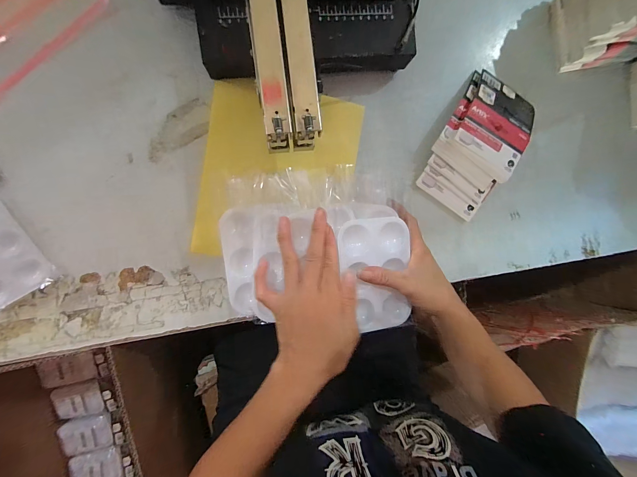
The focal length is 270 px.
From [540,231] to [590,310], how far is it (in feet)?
1.381

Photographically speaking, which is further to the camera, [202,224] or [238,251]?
[202,224]

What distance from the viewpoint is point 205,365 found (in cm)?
53.2

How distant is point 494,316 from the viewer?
0.645 m

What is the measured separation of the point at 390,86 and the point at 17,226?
50.8cm

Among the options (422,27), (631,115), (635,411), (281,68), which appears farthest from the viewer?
(635,411)

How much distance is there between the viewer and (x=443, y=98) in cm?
39.9

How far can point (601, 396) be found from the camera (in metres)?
0.812

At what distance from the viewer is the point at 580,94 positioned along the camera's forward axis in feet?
1.419

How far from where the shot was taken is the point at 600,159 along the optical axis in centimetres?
44.4

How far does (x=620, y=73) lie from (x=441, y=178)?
1.174ft

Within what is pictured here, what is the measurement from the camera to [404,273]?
0.298 meters

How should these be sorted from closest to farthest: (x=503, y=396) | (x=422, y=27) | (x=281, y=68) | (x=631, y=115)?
(x=281, y=68), (x=503, y=396), (x=422, y=27), (x=631, y=115)

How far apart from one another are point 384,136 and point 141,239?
1.163 feet

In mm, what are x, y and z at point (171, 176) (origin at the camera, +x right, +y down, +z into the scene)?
(-189, -80, 355)

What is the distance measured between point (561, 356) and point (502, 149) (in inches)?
23.73

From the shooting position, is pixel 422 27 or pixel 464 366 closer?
pixel 464 366

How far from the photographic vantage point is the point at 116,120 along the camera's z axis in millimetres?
335

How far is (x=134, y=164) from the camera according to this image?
0.347 m

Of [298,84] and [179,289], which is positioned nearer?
[298,84]

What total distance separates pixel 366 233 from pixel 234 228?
0.144m

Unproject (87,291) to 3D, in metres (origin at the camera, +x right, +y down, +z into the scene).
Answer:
(-0.294, 0.068, 0.350)

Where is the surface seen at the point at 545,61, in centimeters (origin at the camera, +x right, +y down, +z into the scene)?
(34.9, -27.3, 42.3)
